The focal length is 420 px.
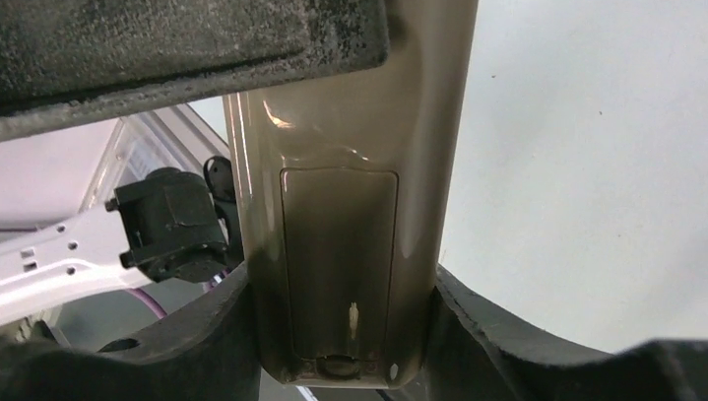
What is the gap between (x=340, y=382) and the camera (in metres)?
0.118

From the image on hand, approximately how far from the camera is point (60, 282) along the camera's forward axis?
0.976ft

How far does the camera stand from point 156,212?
325mm

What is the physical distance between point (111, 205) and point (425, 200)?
304 millimetres

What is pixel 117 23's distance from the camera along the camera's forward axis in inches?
2.52

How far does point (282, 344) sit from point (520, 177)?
26.1cm

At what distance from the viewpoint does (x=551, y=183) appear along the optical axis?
12.24 inches

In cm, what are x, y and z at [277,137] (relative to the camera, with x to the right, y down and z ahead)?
(-1.6, -1.3, 8.5)

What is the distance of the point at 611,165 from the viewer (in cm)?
29.3

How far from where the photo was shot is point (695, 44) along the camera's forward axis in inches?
10.78

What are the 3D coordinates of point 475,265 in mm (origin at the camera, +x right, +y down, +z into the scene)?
(95, 52, 335)

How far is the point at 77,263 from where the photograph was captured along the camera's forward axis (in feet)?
0.985

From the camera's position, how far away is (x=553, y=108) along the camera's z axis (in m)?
0.313

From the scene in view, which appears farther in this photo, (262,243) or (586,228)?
(586,228)

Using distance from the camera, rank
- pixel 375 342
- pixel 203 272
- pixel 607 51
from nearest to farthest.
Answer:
pixel 375 342
pixel 607 51
pixel 203 272

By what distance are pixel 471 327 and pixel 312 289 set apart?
0.039 meters

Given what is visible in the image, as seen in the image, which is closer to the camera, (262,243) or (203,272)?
(262,243)

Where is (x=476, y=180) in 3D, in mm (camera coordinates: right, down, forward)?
(96, -15, 339)

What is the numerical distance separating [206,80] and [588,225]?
0.299 m

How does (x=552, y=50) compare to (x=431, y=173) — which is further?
(x=552, y=50)

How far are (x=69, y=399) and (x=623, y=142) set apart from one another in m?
0.331

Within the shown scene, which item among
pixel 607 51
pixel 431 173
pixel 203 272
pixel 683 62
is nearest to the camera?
pixel 431 173

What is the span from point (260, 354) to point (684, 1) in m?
0.333
